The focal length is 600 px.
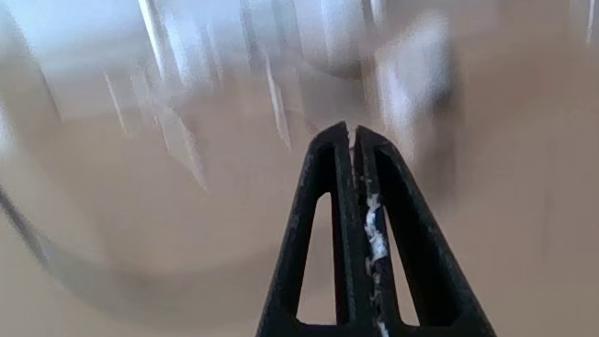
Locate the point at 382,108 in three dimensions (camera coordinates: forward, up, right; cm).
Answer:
(50.1, 5.0, 6.9)

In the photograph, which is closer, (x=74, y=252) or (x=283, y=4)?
(x=74, y=252)

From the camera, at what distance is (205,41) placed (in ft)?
2.035

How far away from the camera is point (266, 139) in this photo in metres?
0.496

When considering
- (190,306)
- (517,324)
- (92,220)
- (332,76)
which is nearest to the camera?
(517,324)

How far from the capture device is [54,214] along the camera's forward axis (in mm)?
476

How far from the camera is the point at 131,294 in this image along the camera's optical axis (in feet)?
1.297

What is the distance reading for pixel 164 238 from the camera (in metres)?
0.430

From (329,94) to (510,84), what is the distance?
0.499 ft

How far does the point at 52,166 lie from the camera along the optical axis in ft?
1.725

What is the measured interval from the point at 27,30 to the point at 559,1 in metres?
0.605

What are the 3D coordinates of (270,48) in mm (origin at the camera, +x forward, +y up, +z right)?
(612, 123, -30)

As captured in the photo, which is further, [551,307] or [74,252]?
[74,252]

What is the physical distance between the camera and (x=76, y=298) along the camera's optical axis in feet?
1.320

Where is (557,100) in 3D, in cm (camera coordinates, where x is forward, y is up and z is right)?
(46.8, 5.3, 20.2)

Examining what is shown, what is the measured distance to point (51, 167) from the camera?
52.6cm

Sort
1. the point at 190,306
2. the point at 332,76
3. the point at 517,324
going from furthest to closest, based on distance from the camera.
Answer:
the point at 332,76, the point at 190,306, the point at 517,324

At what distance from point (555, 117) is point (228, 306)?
0.281m

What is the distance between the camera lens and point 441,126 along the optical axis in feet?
1.540

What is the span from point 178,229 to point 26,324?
0.386 ft

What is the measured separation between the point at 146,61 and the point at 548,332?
0.487 m

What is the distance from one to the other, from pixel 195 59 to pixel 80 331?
33.1 centimetres

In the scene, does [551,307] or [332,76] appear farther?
[332,76]
